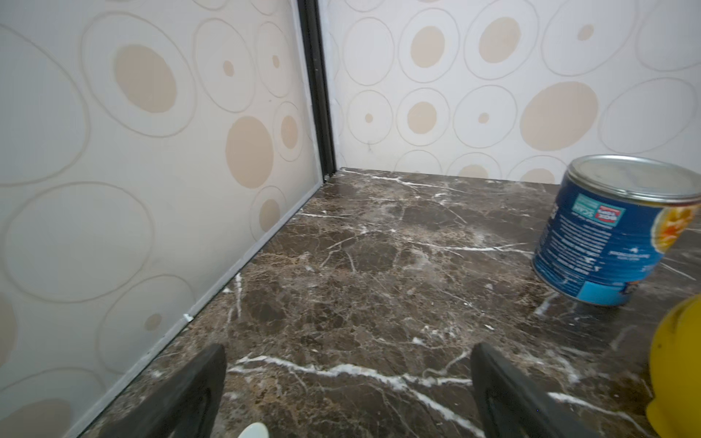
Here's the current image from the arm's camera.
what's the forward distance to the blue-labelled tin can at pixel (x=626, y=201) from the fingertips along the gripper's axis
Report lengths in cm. 11.2
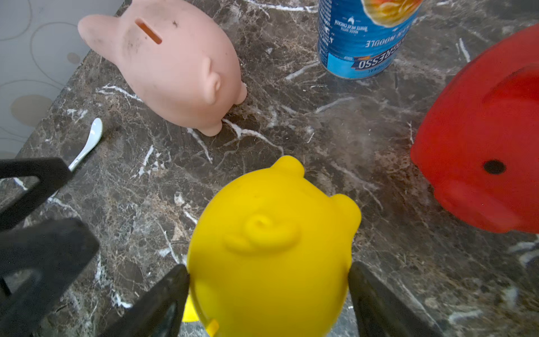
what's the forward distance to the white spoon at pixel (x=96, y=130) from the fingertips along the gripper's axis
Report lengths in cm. 18.9
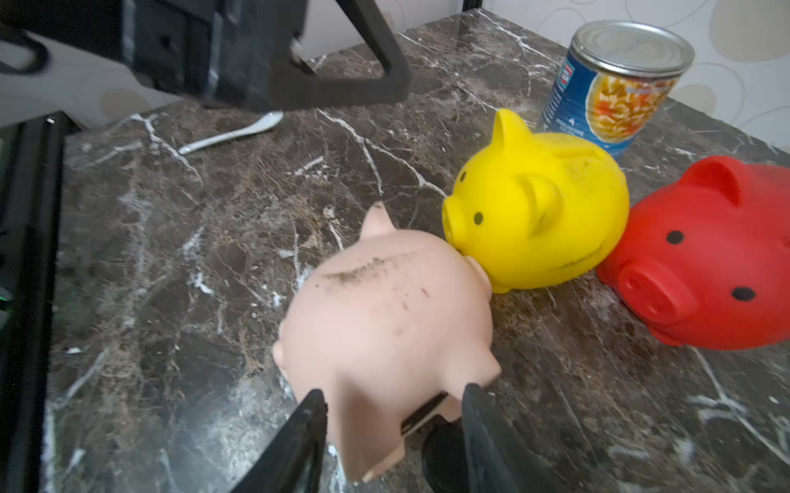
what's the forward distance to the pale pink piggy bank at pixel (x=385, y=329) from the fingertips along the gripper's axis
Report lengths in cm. 2.5
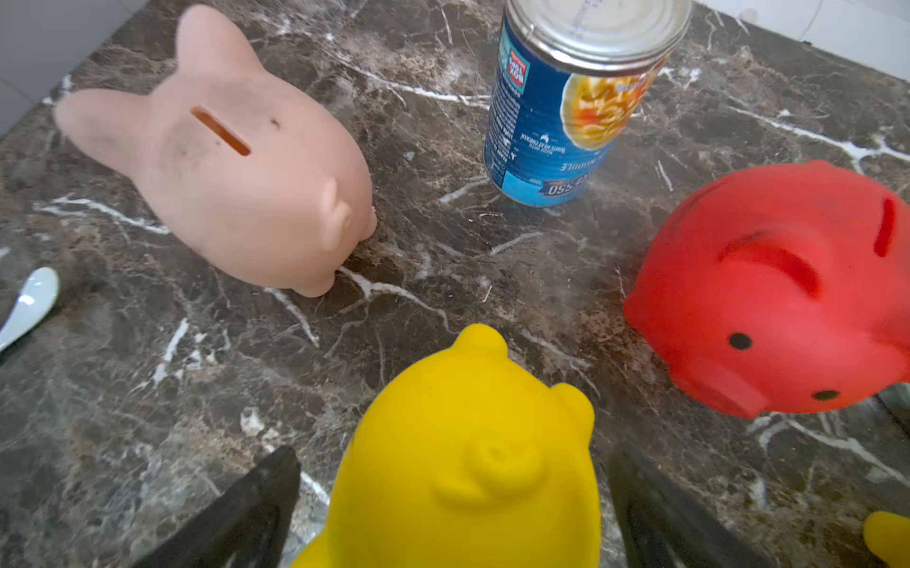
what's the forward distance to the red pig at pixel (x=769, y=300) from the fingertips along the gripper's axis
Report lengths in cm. 4.6
